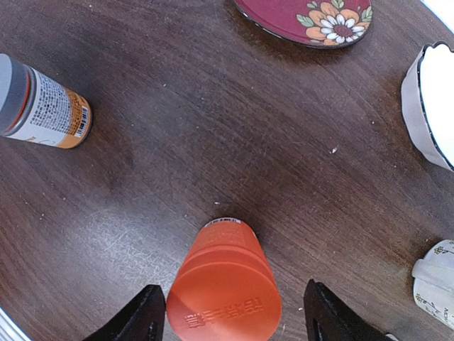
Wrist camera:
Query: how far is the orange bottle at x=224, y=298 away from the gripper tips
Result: 0.4 centimeters
